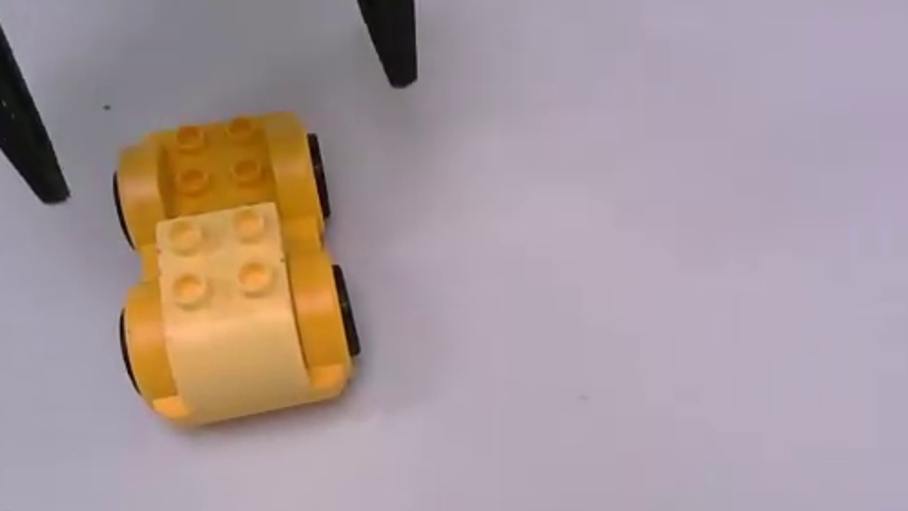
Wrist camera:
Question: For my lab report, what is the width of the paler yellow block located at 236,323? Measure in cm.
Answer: 5.0

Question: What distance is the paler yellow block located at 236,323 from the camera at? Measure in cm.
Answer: 17.5

